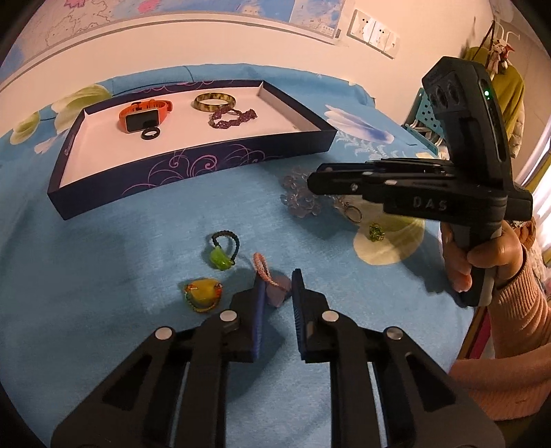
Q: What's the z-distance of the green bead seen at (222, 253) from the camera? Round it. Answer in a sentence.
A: The camera sees the green bead seen at (222, 253) at a depth of 12 cm.
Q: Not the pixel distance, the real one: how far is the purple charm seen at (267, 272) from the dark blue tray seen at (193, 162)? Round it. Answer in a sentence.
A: The dark blue tray seen at (193, 162) lies at a distance from the purple charm seen at (267, 272) of about 10 cm.
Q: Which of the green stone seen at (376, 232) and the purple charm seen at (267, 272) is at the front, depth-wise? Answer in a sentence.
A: Comparing how far the green stone seen at (376, 232) and the purple charm seen at (267, 272) are from the camera, the nearer is the purple charm.
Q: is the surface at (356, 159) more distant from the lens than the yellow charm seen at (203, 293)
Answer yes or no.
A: yes
